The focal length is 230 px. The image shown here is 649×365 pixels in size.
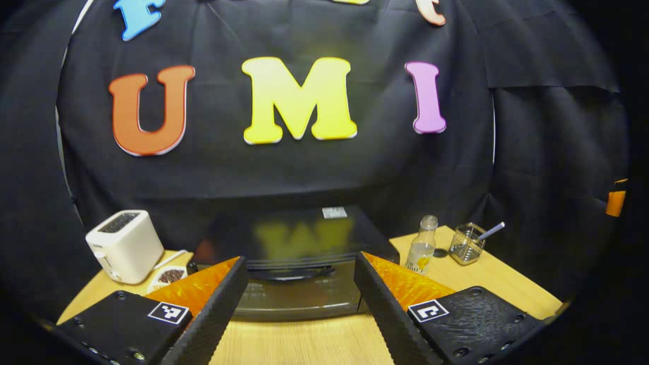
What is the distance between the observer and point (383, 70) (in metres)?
0.632

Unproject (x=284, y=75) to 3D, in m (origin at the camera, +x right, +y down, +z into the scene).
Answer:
(-0.110, -0.345, 0.569)

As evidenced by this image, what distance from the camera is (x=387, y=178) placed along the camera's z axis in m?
0.707

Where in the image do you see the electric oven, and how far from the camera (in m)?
(295, 258), 0.289 m

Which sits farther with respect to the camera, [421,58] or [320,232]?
[421,58]

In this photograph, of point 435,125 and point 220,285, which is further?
point 435,125

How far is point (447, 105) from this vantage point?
0.697 metres

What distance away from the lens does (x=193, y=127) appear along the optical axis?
20.89 inches

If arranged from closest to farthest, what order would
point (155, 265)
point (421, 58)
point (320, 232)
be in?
point (320, 232), point (155, 265), point (421, 58)

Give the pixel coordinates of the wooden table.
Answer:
[305,356]

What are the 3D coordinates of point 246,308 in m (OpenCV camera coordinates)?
(-0.125, 0.251, 0.314)

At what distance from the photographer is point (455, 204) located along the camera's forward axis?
815 millimetres

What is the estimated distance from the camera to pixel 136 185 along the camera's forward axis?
1.647 ft

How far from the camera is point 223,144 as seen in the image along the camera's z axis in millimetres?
563

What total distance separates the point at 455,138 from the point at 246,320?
89.5cm

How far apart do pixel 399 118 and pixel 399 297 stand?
2.234 feet

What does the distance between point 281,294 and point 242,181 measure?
388 mm

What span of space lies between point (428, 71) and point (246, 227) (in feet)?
2.540

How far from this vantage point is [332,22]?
557 millimetres
